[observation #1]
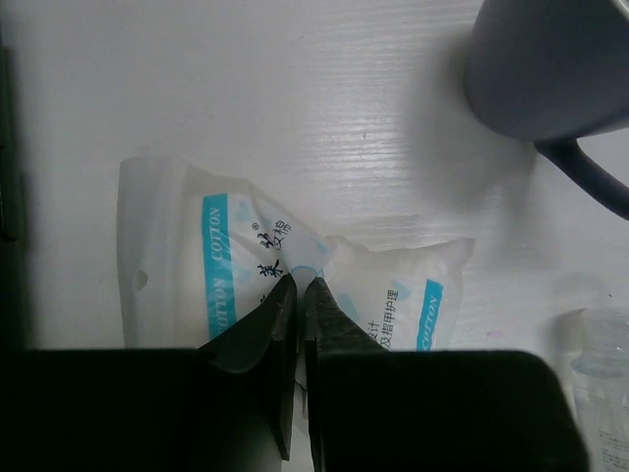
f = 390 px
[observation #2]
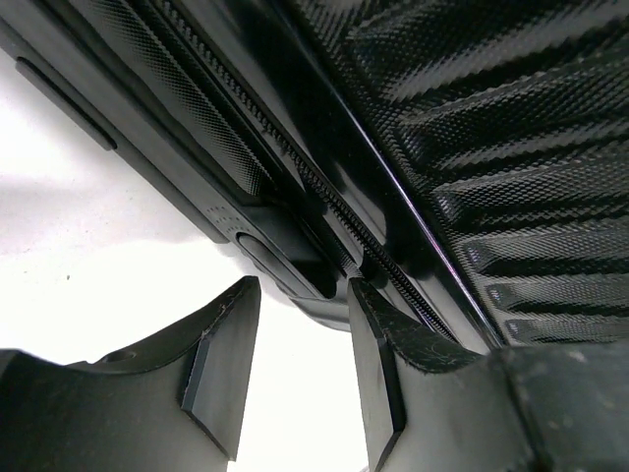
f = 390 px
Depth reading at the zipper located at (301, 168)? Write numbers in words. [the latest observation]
One hundred eighteen millimetres

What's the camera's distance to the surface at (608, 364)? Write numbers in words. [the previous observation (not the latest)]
One hundred seventy-two millimetres

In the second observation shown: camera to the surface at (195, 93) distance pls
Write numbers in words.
One hundred ten millimetres

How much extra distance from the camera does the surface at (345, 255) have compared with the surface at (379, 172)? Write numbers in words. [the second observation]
Forty millimetres

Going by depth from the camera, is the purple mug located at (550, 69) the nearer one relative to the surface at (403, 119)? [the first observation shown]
Yes

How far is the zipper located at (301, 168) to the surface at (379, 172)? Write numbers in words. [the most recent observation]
Twenty-seven millimetres

